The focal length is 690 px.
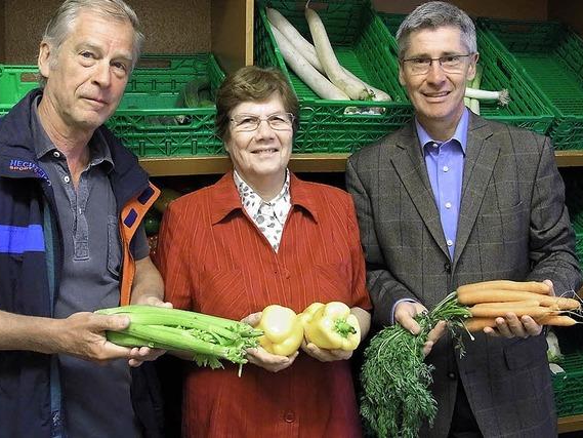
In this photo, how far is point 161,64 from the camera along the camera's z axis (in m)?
2.37

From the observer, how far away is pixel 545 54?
2.79m

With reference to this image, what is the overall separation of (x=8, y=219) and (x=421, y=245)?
3.29 ft

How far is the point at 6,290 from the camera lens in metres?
1.44

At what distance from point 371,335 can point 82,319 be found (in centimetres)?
97

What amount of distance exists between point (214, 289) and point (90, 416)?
0.40m

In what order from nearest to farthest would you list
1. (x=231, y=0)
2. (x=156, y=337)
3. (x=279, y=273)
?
1. (x=156, y=337)
2. (x=279, y=273)
3. (x=231, y=0)

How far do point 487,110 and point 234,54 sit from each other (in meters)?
0.89

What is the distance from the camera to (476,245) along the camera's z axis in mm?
1790

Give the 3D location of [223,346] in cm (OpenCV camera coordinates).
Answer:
(-14, 26, 143)

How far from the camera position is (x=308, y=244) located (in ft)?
5.75

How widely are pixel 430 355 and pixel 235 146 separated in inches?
29.4

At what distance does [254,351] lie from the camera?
1.52 meters

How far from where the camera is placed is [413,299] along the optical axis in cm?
178

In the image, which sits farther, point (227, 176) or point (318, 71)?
point (318, 71)

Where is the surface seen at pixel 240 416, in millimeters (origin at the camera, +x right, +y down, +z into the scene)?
(-123, 476, 1666)

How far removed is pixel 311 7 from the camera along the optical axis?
2554 mm

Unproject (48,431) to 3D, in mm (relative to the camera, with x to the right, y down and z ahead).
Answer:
(-510, 445, 1447)

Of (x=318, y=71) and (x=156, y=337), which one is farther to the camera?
(x=318, y=71)

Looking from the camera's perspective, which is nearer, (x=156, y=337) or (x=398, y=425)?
(x=156, y=337)

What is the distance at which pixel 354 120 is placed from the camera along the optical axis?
80.0 inches

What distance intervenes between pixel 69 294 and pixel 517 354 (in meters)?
1.14

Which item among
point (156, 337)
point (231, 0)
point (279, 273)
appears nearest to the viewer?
point (156, 337)
